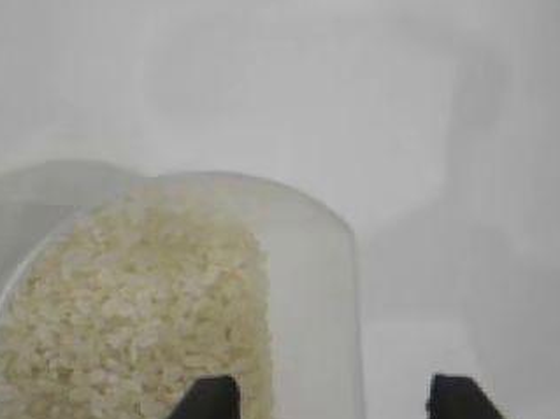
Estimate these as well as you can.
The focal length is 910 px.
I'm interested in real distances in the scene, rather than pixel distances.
* **distance between the spot at pixel (322, 260) and the spot at pixel (339, 251):** 0.7 centimetres
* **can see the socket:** Nope
* **depth of the spot at pixel (109, 69):** 22.6 centimetres
* **nearer to lens (the spot at pixel (471, 55) / the rice @ (125, 347)):** The rice @ (125, 347)
